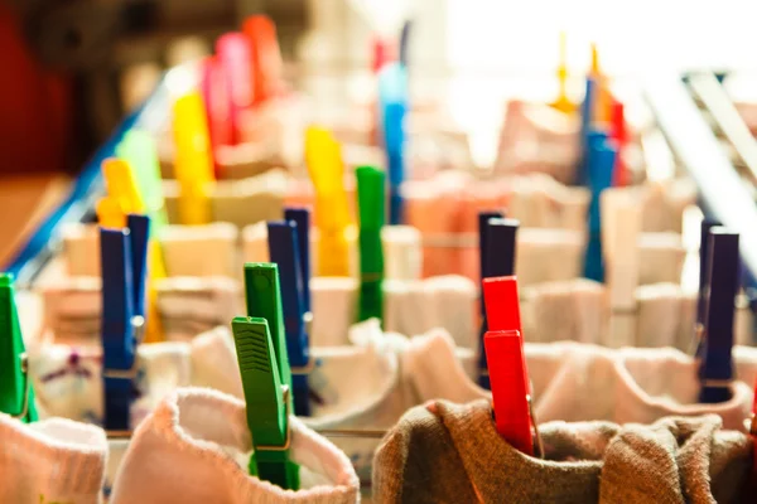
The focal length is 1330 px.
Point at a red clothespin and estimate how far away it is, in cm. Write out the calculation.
Pixel: (509, 366)
Edges: (496, 277), (524, 452)
Size in the image = √((524 − 496)² + (452 − 277)²) = 177 px
Actual size ≈ 5.3 cm
Distance = focal length × actual size ÷ size in the image = 1330 × 5.3 ÷ 177 = 39.8 cm
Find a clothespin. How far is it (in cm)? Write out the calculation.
Pixel: (266, 377)
Edges: (256, 263), (279, 485)
Size in the image = √((279 − 256)² + (485 − 263)²) = 223 px
Actual size ≈ 6.8 cm
Distance = focal length × actual size ÷ size in the image = 1330 × 6.8 ÷ 223 = 40.6 cm
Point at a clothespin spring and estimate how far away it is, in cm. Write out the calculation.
Pixel: (138, 340)
Edges: (119, 378), (143, 316)
Size in the image = √((143 − 119)² + (378 − 316)²) = 66 px
Actual size ≈ 2.4 cm
Distance = focal length × actual size ÷ size in the image = 1330 × 2.4 ÷ 66 = 48.4 cm
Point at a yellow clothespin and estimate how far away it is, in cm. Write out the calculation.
Pixel: (116, 218)
Edges: (110, 159), (162, 339)
Size in the image = √((162 − 110)² + (339 − 159)²) = 187 px
Actual size ≈ 7.6 cm
Distance = focal length × actual size ÷ size in the image = 1330 × 7.6 ÷ 187 = 54.1 cm
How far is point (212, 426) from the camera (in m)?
0.42
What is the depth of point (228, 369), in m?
0.48
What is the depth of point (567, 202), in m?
0.64
